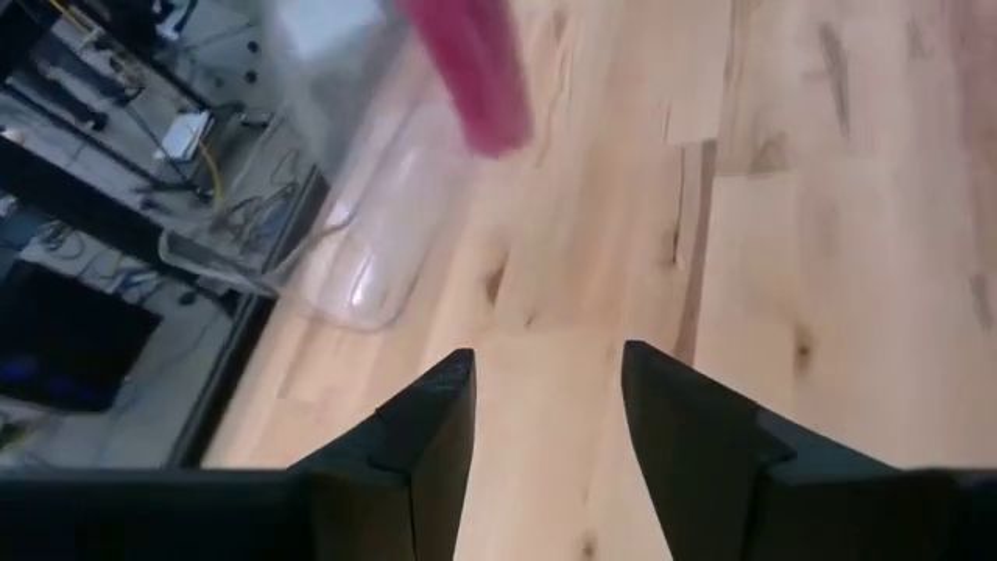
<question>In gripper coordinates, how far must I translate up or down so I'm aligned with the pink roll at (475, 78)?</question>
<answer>Shift 2.6 inches up.</answer>
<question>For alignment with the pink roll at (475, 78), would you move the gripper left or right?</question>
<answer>Left, judging by the image.</answer>
